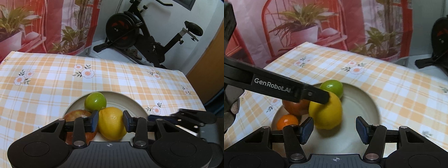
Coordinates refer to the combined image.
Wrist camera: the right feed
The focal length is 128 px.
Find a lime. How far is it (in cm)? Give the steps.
Position in the image: (332, 88)
Edges: (323, 82), (343, 91)
Apparent size = √((343 − 323)² + (91 − 82)²) = 22 px
Actual size ≈ 4.1 cm
Distance = focal length × actual size ÷ apparent size = 128 × 4.1 ÷ 22 = 23.9 cm
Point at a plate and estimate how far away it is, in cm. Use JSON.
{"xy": [363, 100], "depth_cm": 22.9}
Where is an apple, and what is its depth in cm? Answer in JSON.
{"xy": [296, 106], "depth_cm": 21.6}
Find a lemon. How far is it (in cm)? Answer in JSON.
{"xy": [327, 113], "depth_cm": 18.2}
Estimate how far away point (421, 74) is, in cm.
28.1
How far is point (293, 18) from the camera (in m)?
0.524
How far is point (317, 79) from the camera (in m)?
0.341
